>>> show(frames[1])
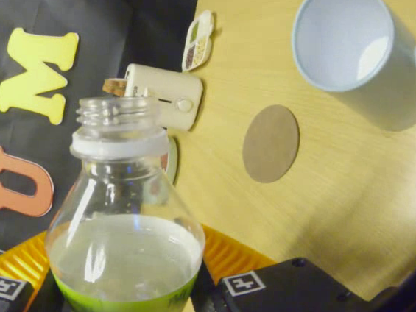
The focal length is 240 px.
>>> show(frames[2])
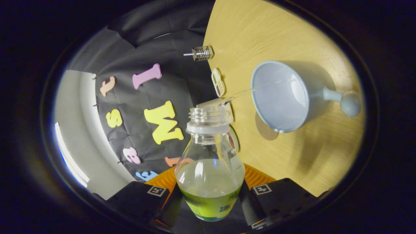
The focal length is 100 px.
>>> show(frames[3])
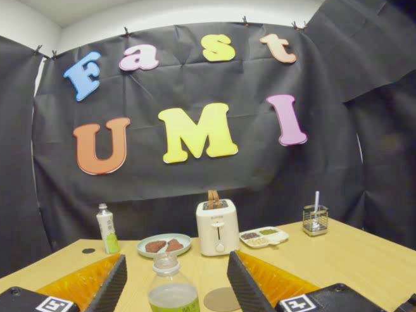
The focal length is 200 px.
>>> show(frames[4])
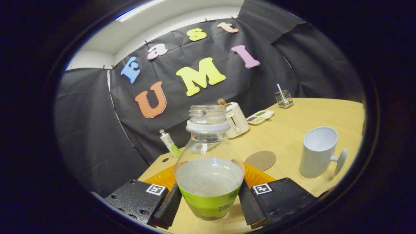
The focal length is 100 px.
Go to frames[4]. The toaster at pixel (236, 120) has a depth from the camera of 47.3 centimeters.
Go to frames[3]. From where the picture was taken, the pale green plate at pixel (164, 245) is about 65.0 centimeters away.
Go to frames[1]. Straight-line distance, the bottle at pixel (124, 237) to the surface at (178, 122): 43.1 centimeters.
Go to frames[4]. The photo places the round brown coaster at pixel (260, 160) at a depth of 26.4 centimeters.
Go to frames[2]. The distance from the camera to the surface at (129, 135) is 73.0 centimeters.
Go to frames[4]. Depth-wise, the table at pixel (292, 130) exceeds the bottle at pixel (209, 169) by 23.7 centimeters.
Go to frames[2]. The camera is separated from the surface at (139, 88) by 68.2 centimeters.
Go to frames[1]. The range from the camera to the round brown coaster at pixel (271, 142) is 32.0 centimeters.
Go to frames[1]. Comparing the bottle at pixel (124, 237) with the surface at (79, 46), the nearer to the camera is the bottle at pixel (124, 237).
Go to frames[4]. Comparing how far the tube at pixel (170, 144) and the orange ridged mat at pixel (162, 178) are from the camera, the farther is the tube.
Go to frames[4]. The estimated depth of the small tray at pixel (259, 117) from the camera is 56.7 centimeters.
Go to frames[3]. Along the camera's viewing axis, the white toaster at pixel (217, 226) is 54.8 centimeters out.
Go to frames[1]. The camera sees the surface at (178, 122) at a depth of 49.1 centimeters.
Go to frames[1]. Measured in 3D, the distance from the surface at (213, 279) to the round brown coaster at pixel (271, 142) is 25.5 centimeters.
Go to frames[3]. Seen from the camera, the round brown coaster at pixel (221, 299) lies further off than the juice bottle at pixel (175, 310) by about 16.1 centimeters.
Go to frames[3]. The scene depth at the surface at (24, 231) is 62.9 centimeters.
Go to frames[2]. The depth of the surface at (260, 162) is 38.3 centimeters.
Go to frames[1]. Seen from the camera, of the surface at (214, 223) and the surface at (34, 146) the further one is the surface at (34, 146).
